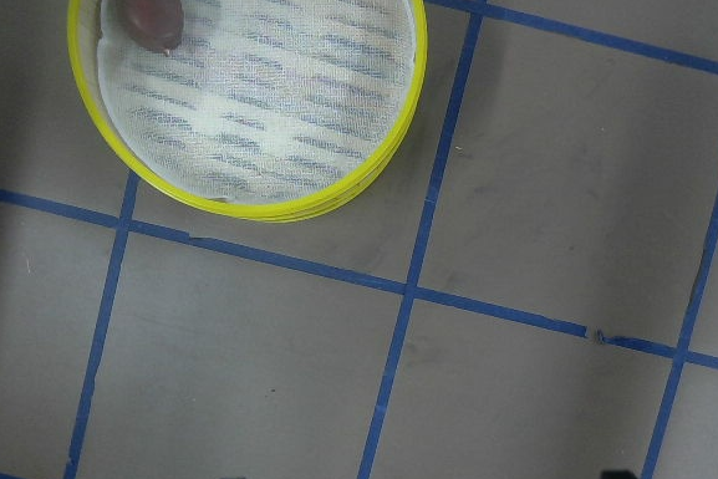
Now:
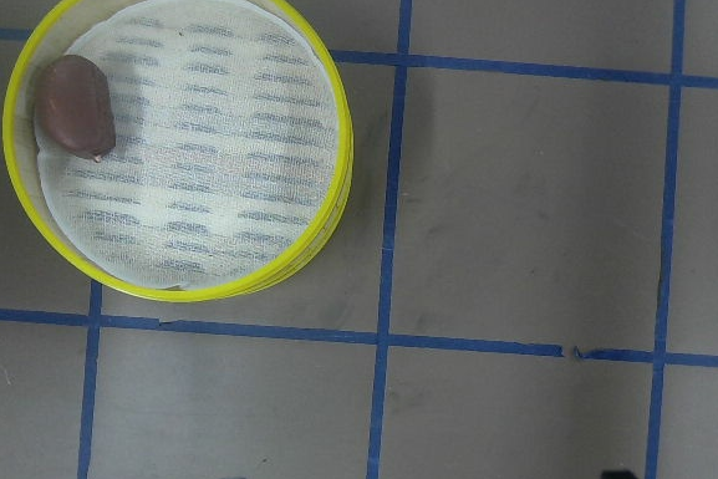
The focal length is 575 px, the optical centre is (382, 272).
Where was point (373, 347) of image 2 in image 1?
[399, 297]
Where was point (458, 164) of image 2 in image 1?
[517, 127]
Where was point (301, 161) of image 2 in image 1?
[367, 92]
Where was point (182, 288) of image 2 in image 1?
[226, 200]
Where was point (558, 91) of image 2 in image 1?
[631, 68]
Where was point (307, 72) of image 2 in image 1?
[388, 0]
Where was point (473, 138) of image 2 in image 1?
[537, 102]
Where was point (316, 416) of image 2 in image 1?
[331, 355]
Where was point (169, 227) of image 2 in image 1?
[221, 138]
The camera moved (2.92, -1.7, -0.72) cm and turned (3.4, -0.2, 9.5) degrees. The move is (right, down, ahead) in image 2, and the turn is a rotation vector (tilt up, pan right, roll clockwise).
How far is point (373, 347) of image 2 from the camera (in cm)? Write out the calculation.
In image 1: (399, 297)
Lens distortion: small
Without the rotation = (399, 297) rotated by (-3.4, 0.2, -9.5) degrees = (408, 328)
Shift in x = 408 − 373 = 35 px
Pixels from centre = 408 − 382 = 26 px
Depth = (focal length × move right − pixels from centre × move ahead) / shift = (575 × 2.92 − 26 × (-0.72)) / 35 = (1679 − (-18.72)) / 35 = 1697.72 / 35 = 48.5 cm
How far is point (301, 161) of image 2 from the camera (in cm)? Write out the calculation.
In image 1: (367, 92)
Lens distortion: small
Without the rotation = (367, 92) rotated by (-3.4, 0.2, -9.5) degrees = (343, 133)
Shift in x = 343 − 301 = 42 px
Pixels from centre = 343 − 382 = -39 px
Depth = (focal length × move right − pixels from centre × move ahead) / shift = (575 × 2.92 − (-39) × (-0.72)) / 42 = (1679 − 28.08) / 42 = 1650.92 / 42 = 39.3 cm
